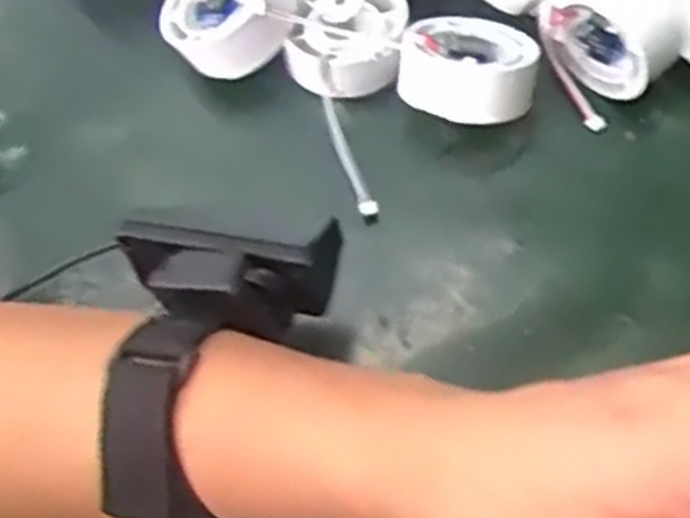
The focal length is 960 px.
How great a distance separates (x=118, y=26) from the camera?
1.587ft

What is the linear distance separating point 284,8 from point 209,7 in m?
0.03

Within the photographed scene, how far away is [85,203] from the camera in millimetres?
420

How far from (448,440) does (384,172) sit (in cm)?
16.3

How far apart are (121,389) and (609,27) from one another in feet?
0.76

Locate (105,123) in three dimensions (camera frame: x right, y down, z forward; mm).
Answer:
(-115, -66, 471)

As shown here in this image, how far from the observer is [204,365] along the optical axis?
289 mm

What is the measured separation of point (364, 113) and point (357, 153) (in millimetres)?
22

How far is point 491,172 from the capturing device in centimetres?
39.6

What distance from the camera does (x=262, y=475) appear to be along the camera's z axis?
271 millimetres

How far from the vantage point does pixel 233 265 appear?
0.31 metres

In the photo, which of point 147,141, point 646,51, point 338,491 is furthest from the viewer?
point 147,141

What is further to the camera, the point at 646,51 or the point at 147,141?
the point at 147,141

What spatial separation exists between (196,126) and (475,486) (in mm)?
250

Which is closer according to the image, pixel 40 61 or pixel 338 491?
pixel 338 491

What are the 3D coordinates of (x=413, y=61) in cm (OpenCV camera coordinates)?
(2.8, -8.0, 38.7)

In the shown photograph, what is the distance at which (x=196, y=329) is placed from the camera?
0.987 feet

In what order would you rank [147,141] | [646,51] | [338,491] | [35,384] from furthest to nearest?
[147,141] → [646,51] → [35,384] → [338,491]

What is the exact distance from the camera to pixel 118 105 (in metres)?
0.47

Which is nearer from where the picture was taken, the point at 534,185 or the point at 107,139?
the point at 534,185

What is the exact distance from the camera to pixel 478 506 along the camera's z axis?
244 millimetres

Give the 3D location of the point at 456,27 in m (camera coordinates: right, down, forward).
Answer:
(0.048, -0.099, 0.406)
